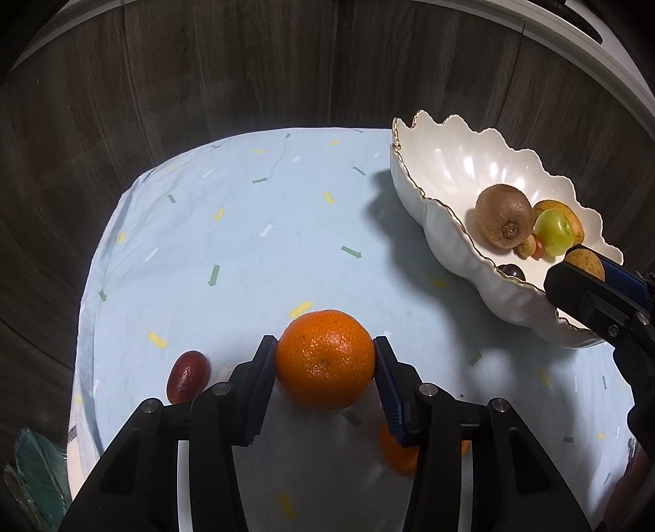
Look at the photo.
Q1. From the camera's angle, does the kiwi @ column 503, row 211 head right if it's pushed at the dark red glossy fruit @ column 189, row 374?
A1. no

Q2. Starting at the dark red glossy fruit @ column 189, row 374 and applying the offset to the bright orange mandarin @ column 324, row 353 twice, on which side of the bright orange mandarin @ column 324, row 353 do you land, right or left?
A2. right

Q3. A curtain drawn across the picture starting from the right side would cover which first, the bright orange mandarin @ column 324, row 353 or the kiwi?
A3. the kiwi

Q4. Ranked by vertical place in the image, with rank 1 nearest the top edge, which of the bright orange mandarin @ column 324, row 353 or the kiwi has the higher-numbered rank?
A4. the bright orange mandarin

